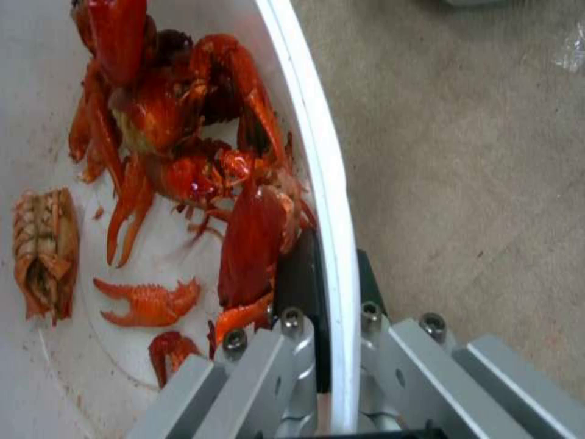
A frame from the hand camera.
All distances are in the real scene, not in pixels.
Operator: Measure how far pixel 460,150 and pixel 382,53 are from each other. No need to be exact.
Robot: About 0.23 m, straight-line.
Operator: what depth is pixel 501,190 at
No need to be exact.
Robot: 0.58 m, roughly.
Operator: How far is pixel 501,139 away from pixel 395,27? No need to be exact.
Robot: My estimate is 0.28 m.
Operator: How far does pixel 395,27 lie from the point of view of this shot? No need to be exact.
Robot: The depth is 0.66 m.
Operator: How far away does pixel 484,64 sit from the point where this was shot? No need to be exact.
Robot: About 0.59 m from the camera.
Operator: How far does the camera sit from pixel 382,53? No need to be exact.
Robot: Its depth is about 0.67 m.
